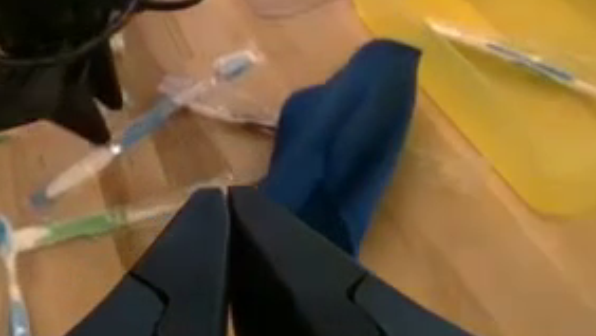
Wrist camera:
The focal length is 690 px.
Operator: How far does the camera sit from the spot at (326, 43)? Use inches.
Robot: 21.3 inches
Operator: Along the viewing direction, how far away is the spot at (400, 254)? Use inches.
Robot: 16.1 inches
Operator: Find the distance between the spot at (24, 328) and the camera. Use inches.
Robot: 14.9 inches
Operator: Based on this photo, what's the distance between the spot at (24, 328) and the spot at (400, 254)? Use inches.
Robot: 8.5 inches
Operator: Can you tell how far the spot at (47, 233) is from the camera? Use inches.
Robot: 16.8 inches
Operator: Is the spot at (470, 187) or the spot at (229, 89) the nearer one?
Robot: the spot at (470, 187)
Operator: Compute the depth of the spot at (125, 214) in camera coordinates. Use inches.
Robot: 17.2 inches
